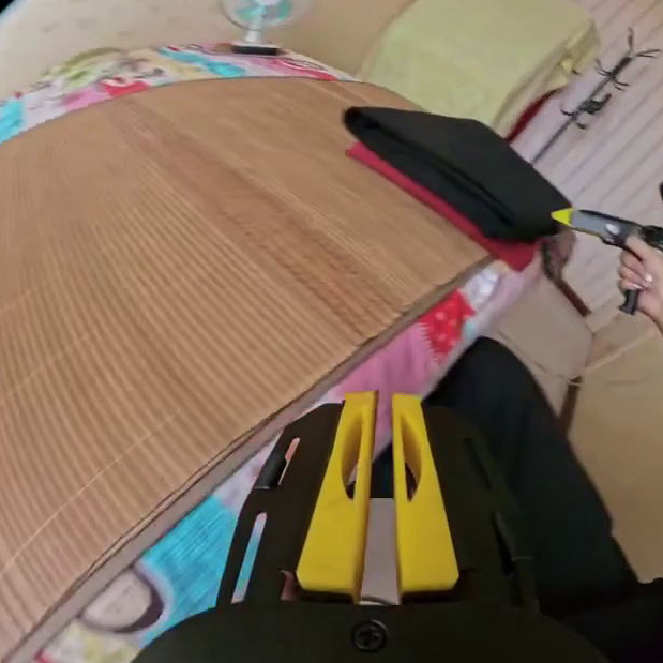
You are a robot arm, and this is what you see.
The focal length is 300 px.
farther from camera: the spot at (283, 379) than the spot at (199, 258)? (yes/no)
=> No.
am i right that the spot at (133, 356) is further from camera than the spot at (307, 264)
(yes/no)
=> No.
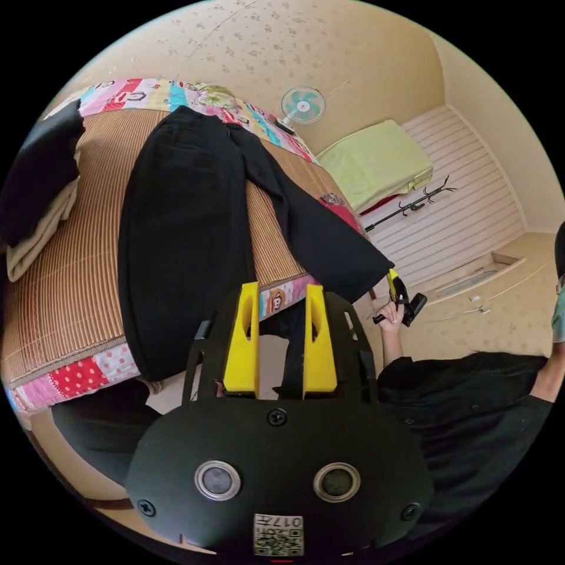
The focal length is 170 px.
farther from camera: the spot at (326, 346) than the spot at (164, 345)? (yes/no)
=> No.
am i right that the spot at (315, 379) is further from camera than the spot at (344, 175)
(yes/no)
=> No.
